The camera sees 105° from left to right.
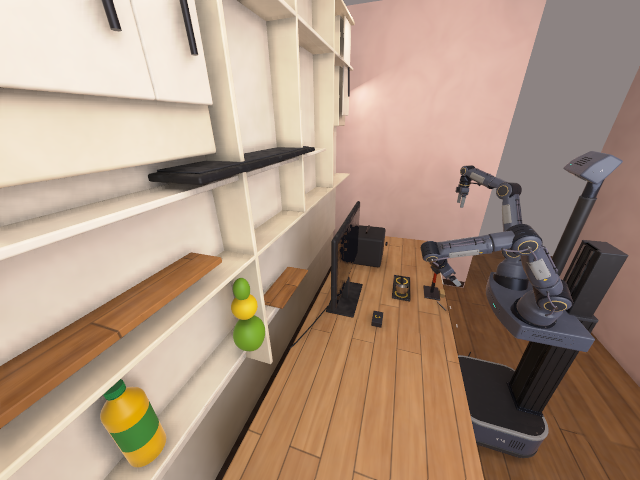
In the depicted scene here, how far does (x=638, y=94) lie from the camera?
2.119 meters

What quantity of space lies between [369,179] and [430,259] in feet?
6.326

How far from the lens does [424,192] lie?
262.7 centimetres

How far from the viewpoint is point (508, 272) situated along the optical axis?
133.1cm

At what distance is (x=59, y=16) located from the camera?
14.61 inches

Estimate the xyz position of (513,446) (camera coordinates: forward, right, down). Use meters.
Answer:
(1.381, 1.092, 1.166)

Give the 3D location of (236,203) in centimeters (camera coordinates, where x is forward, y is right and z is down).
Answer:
(86.0, -29.4, -12.8)

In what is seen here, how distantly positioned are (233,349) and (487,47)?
2859 mm

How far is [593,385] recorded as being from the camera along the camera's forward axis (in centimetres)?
183.1

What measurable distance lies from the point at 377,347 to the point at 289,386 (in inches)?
19.37

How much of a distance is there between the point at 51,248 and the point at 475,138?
285.8 cm

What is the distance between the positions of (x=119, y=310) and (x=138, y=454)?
1.291ft

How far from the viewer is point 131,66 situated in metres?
0.474

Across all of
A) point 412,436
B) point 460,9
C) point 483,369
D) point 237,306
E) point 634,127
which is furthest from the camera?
point 634,127

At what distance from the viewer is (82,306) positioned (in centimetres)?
54.0

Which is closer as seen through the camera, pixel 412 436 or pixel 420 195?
pixel 412 436

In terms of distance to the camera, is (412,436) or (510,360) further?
(510,360)

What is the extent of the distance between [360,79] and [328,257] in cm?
194.0

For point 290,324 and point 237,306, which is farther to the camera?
point 290,324

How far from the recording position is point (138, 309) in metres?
0.562

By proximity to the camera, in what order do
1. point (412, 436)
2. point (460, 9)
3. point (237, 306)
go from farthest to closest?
point (460, 9), point (412, 436), point (237, 306)

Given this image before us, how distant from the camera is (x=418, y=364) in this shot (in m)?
1.207

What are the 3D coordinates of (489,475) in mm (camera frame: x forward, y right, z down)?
(1375, 953, 1323)
